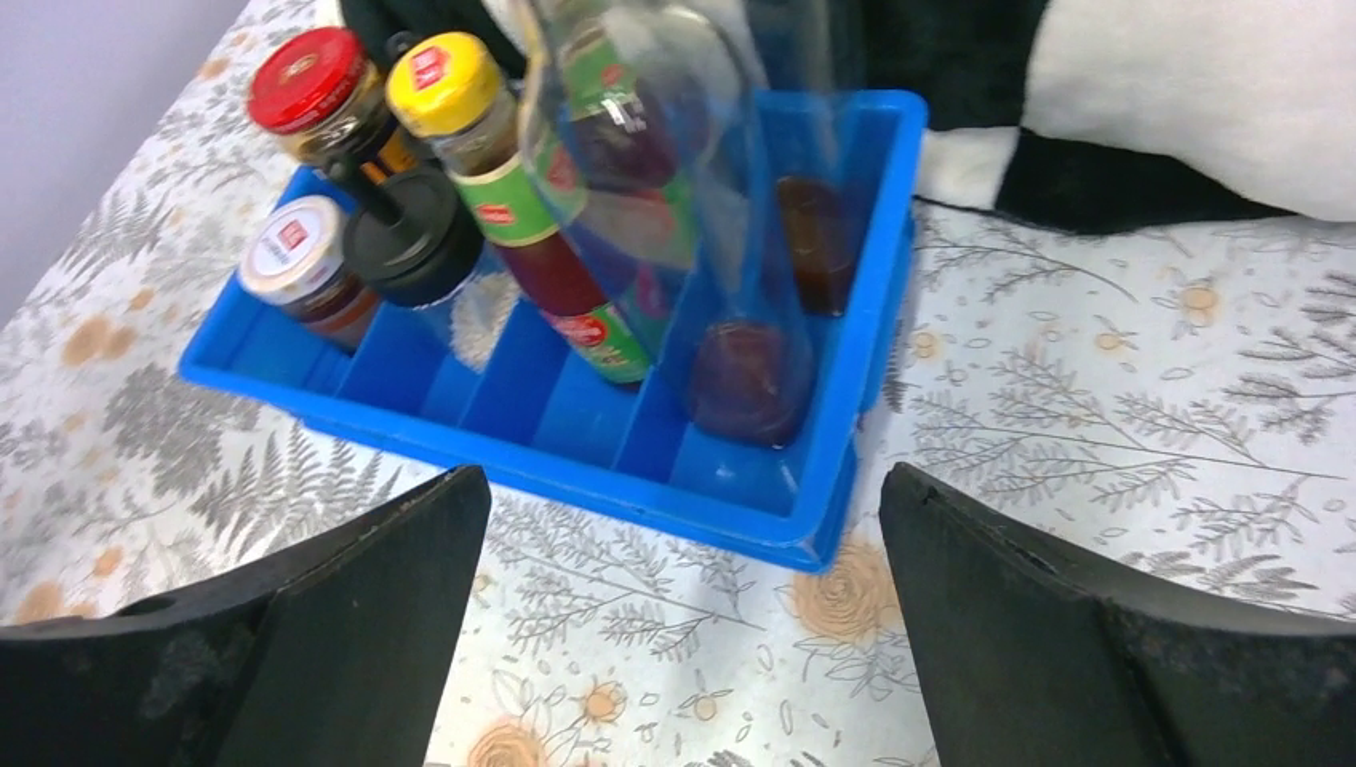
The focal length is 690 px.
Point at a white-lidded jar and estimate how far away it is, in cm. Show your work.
Position in the image: (298, 278)
Edge pixels: (262, 228), (380, 302)
Size in the image = √((380 - 262)² + (302 - 228)²) = 139 px
Physical size ≈ 7.0 cm
Distance from the camera = focal length · physical size / size in the image = 690 · 7.0 / 139 = 34.7 cm
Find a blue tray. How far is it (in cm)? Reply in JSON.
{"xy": [595, 446], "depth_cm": 35.7}
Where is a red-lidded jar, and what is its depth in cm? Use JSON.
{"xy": [317, 95], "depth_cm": 32.4}
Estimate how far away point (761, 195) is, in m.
0.207
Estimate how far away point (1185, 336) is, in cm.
29.7
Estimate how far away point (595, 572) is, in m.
0.335
